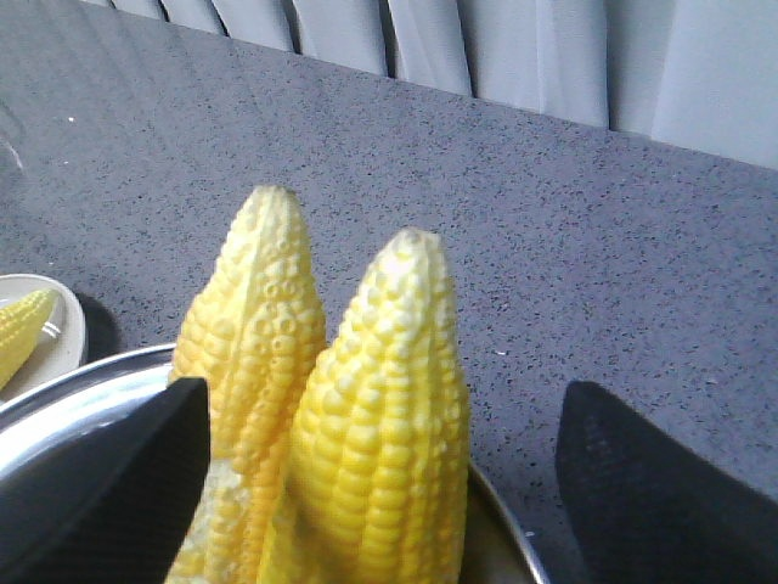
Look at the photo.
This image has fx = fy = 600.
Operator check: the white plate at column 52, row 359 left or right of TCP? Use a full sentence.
Horizontally, the white plate at column 52, row 359 is offset from the gripper to the left.
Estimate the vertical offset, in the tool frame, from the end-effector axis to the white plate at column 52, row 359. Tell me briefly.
Move 12.2 cm down.
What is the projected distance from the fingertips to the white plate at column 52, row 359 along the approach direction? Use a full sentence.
In the pointing direction, the distance still to close between the jaws and the white plate at column 52, row 359 is 24.6 cm.
